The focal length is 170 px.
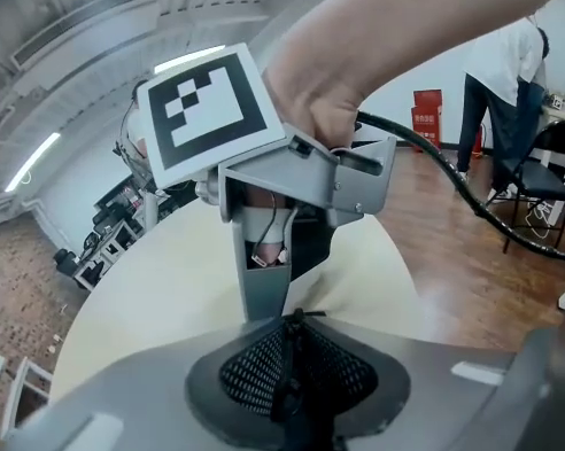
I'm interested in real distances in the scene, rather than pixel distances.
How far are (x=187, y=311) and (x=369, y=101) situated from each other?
10.014 ft

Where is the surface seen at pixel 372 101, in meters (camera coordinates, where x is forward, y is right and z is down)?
(2.043, 1.285, -1.844)

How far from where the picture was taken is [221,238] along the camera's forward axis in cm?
33.8

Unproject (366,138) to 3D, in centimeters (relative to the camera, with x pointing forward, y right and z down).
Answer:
(249.4, 136.4, -145.5)

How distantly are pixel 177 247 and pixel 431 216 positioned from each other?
149.7 cm

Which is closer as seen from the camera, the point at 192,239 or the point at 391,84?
the point at 192,239

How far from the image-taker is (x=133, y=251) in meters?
0.574

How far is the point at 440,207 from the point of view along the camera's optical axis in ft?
3.414

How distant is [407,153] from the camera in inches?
75.69

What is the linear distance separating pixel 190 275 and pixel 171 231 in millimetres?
331

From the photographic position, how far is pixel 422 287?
0.720 m

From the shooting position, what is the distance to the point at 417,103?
1560mm

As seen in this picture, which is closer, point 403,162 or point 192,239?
point 192,239

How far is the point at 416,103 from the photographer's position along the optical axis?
1576 mm

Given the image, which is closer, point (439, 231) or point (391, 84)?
point (439, 231)

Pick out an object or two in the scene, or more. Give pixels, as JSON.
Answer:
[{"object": "person", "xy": [515, 69]}]

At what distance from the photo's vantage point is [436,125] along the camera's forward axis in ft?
4.870
